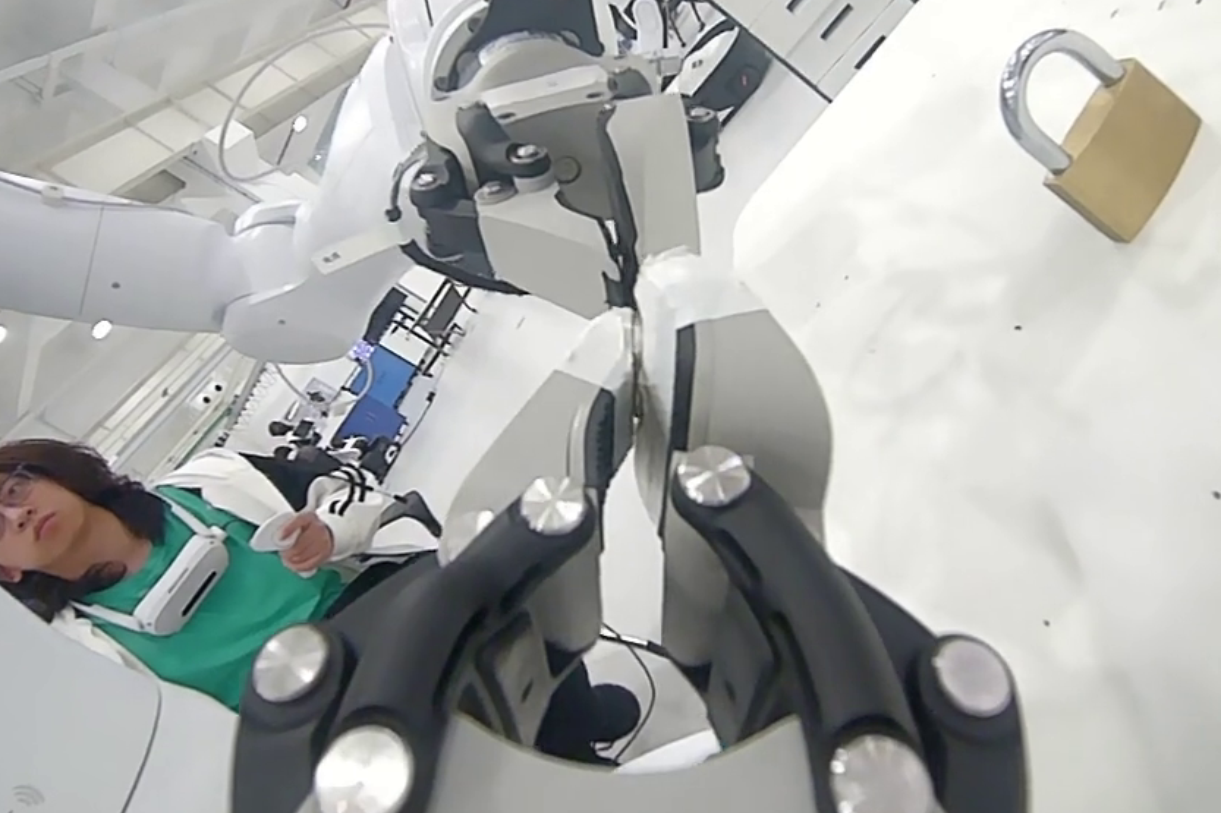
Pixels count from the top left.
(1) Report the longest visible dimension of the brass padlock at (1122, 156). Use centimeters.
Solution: 6.2
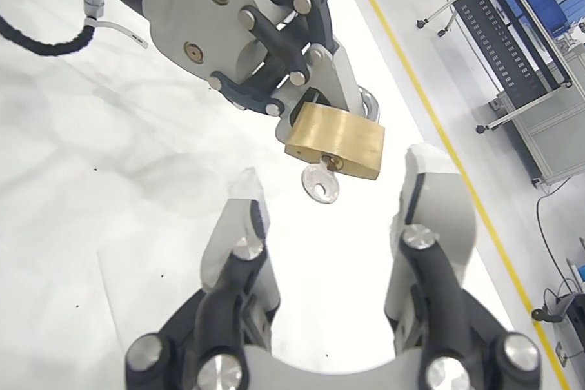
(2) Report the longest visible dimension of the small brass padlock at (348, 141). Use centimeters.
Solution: 4.7
